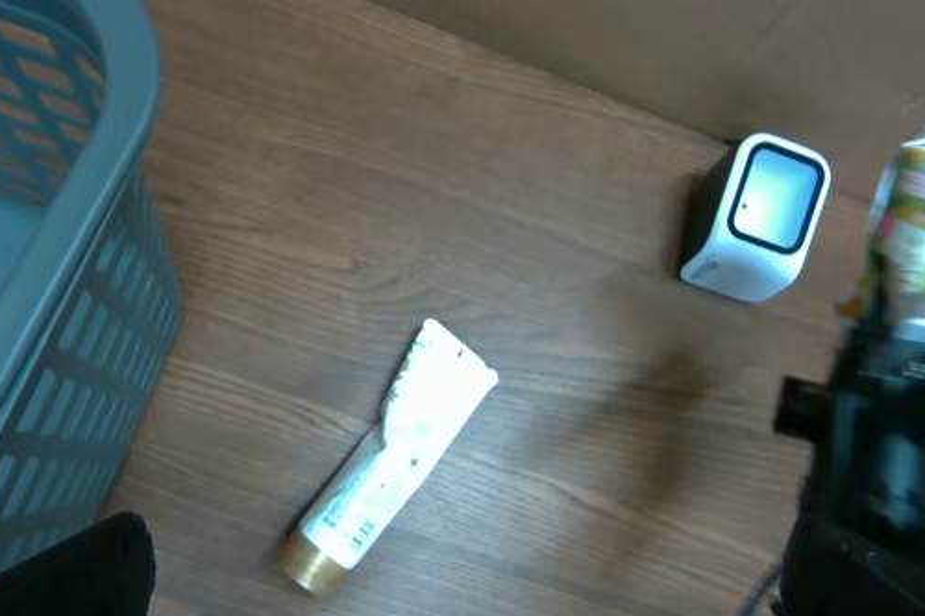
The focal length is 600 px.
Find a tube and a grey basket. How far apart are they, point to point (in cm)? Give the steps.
Tube: pixel (444, 381), depth ≈ 46.4 cm
Grey basket: pixel (21, 287), depth ≈ 19.5 cm
Gap in the image plane ≈ 14.2 cm
Depth gap = 46.4 - 19.5 = 26.9 cm
Total distance = sqrt(gap in the image plane^2 + depth gap^2) = sqrt(14.2^2 + 26.9^2) = 30.4 cm
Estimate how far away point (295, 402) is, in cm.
46.6
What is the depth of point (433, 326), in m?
0.476
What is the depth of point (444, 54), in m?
0.567
